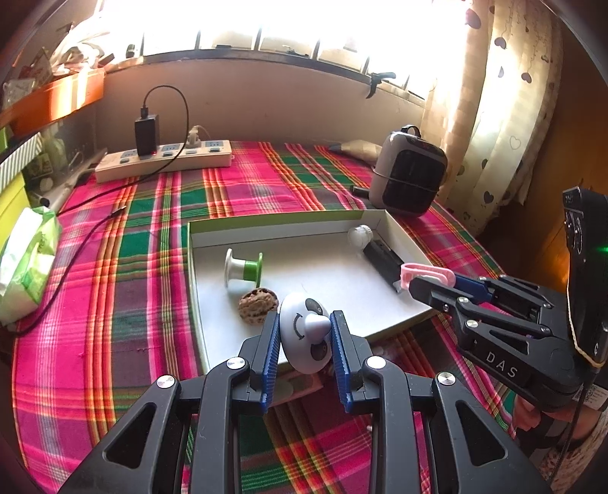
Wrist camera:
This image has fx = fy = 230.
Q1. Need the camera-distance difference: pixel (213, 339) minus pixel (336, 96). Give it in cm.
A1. Roughly -31.4 cm.

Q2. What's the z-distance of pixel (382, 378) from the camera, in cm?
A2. Roughly 6.9 cm.

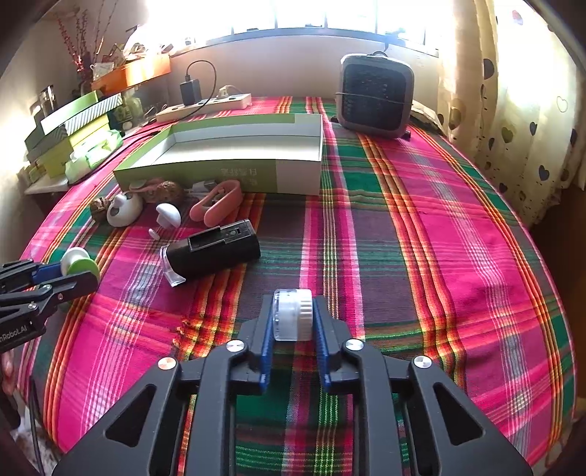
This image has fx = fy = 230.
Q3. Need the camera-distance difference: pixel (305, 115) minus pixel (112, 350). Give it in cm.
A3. Roughly 16.5 cm.

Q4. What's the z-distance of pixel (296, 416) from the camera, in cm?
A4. Roughly 8.6 cm.

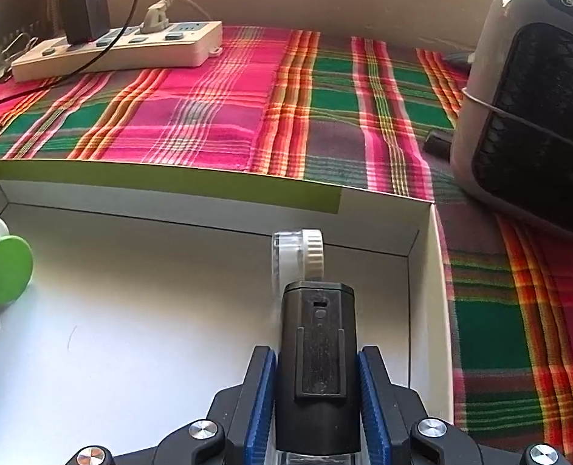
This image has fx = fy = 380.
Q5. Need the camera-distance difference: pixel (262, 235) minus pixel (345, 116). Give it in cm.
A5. Roughly -8.8 cm.

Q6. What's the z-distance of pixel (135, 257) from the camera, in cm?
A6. Roughly 16.2 cm.

